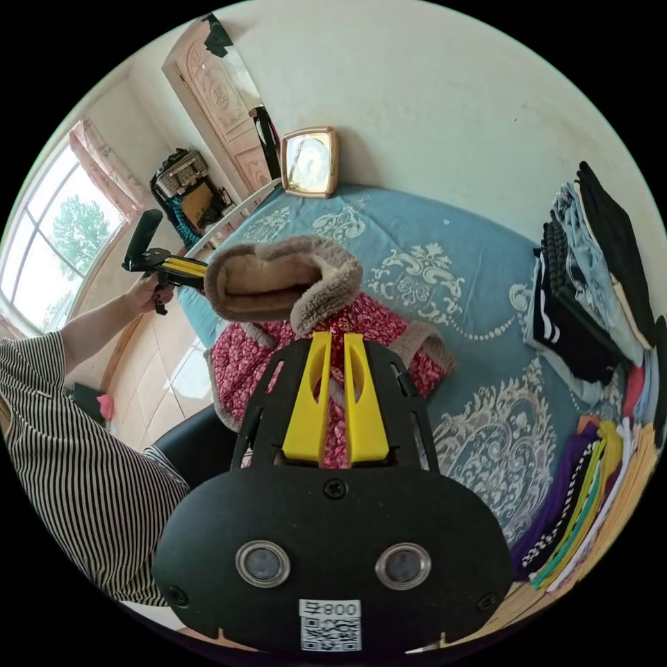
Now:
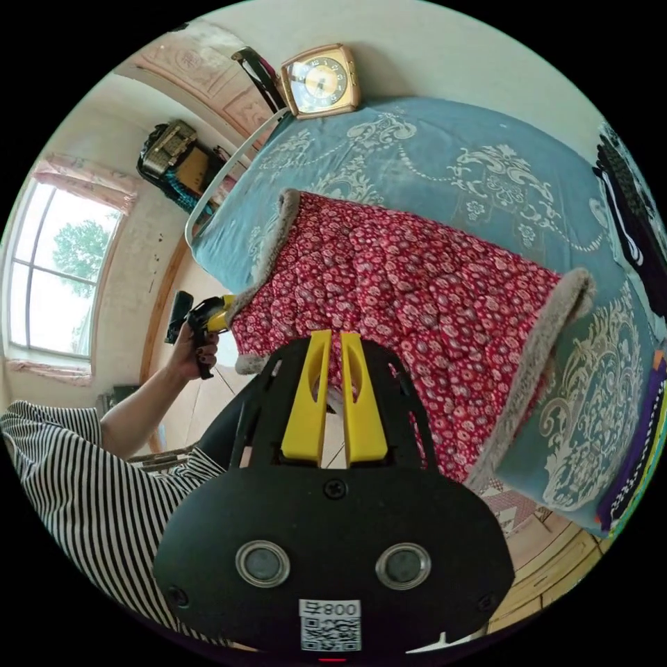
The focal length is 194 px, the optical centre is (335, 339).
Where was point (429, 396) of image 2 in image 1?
hidden
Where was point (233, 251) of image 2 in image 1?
[206, 305]
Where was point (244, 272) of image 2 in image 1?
[210, 327]
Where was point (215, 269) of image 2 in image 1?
[190, 315]
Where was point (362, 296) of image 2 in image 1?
hidden
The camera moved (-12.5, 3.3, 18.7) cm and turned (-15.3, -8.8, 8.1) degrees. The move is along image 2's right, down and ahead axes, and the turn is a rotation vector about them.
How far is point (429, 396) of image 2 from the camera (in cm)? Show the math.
Same point in image 1: hidden, so can't triangulate
Depth by eye ~ 22.6 cm
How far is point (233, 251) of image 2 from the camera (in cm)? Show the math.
Same point in image 1: (206, 305)
Lens distortion: too large to triangulate
Depth by eye ~ 62.1 cm
